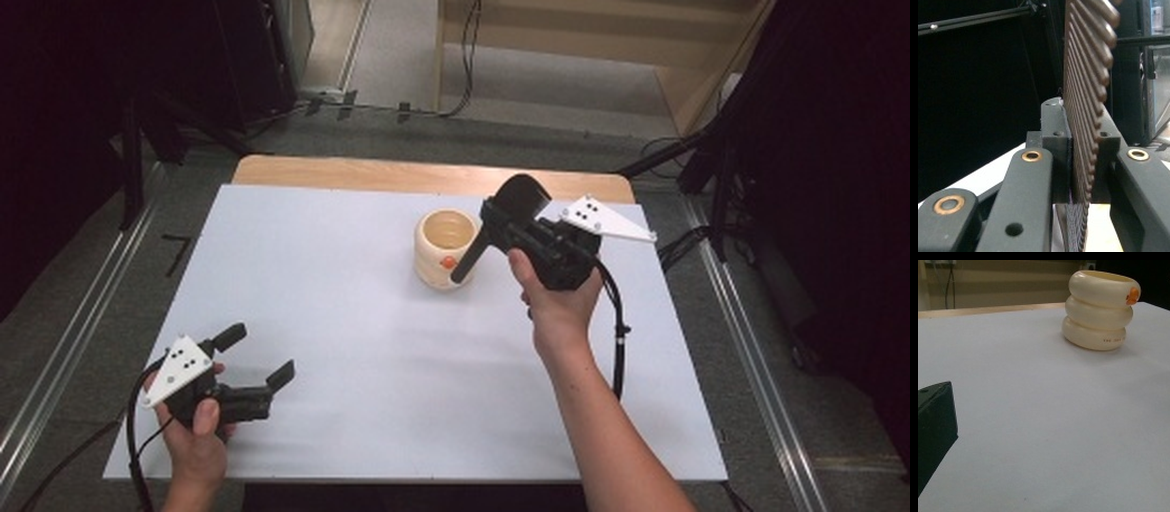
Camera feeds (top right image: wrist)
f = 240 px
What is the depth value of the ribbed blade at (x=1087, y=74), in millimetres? I'd say 61mm.
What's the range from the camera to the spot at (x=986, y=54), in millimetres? About 1233mm.
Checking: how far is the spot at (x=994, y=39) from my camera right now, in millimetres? Roughly 1239mm from the viewpoint.
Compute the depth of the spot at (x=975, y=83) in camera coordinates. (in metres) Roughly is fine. Roughly 1.23m from the viewpoint.
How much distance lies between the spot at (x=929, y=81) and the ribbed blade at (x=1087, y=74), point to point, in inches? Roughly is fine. Roughly 47in.
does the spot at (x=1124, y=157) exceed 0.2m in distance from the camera No
